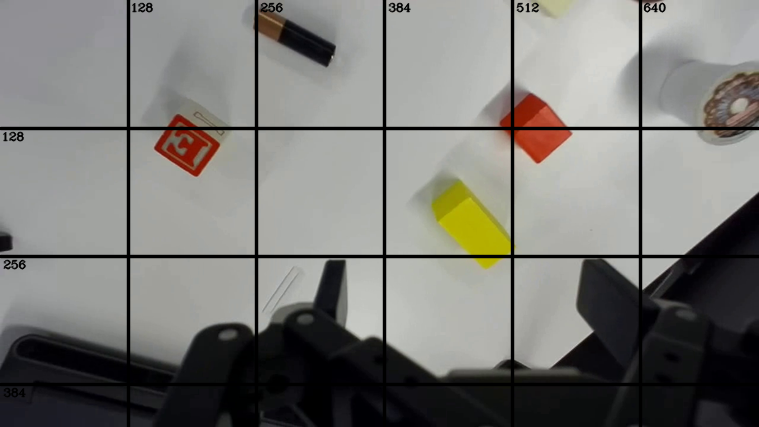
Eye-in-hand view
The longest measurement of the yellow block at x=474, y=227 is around 3 inches.
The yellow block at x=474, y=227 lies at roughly 12 inches from the camera.
